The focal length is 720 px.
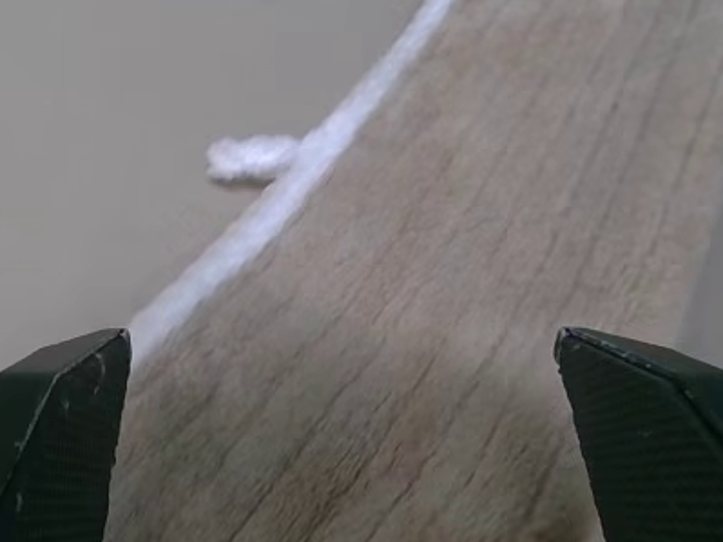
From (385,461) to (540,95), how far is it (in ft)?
0.363

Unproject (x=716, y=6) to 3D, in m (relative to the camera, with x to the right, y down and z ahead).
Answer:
(0.099, -0.074, 0.213)

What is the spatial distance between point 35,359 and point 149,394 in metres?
0.040

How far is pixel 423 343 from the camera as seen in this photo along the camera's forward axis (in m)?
0.131

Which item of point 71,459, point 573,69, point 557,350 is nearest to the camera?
point 71,459

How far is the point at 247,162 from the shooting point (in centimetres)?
19.5

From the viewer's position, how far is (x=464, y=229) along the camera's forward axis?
6.12 inches

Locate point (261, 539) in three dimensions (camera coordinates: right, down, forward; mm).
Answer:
(-15, 39, 102)

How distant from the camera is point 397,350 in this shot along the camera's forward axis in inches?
5.09

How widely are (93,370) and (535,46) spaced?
0.513 ft

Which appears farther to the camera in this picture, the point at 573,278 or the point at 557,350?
the point at 573,278

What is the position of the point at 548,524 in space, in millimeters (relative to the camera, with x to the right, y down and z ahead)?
(27, 38, 108)

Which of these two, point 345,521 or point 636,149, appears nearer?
point 345,521

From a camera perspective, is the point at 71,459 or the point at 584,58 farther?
the point at 584,58

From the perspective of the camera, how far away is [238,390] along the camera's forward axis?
12.1 cm

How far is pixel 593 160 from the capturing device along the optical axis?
0.567ft

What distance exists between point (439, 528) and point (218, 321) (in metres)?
0.056

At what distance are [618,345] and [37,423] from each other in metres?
0.071

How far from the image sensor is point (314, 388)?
0.121 m

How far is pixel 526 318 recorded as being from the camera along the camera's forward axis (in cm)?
13.6

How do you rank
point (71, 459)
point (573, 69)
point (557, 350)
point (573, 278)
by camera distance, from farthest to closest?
point (573, 69), point (573, 278), point (557, 350), point (71, 459)

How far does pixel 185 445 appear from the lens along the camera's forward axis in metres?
0.112

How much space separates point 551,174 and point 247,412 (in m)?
0.092
